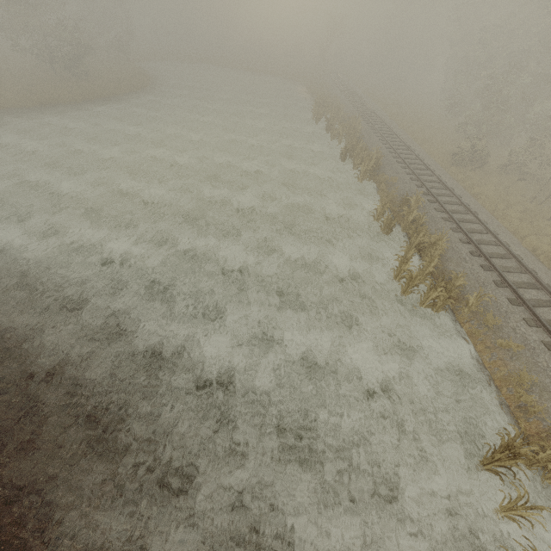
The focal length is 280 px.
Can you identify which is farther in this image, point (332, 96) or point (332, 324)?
point (332, 96)

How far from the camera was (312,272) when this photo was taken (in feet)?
41.1

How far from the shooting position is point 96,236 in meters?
13.0

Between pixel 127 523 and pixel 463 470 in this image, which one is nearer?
pixel 127 523

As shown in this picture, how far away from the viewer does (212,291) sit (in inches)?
439

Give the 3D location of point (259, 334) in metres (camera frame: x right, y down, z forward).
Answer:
(-0.57, 2.11, 9.87)

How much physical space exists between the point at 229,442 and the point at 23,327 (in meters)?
7.83

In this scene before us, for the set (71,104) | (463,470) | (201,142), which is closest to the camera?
(463,470)

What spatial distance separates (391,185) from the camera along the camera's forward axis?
18.4 meters

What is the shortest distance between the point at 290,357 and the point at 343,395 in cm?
202

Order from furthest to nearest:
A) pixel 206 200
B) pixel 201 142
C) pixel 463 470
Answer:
pixel 201 142 → pixel 206 200 → pixel 463 470

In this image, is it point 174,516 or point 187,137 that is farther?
point 187,137

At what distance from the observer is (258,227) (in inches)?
582

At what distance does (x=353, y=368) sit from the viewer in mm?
9258

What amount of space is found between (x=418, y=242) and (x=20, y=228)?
19220mm

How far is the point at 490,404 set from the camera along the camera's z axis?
877cm

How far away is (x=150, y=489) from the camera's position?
21.2ft

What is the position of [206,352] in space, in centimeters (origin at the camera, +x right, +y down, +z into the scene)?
(-230, 256, 914)

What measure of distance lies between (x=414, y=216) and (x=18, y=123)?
30.5m

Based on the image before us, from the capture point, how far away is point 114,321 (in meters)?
9.65

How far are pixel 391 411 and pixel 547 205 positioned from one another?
18893 mm
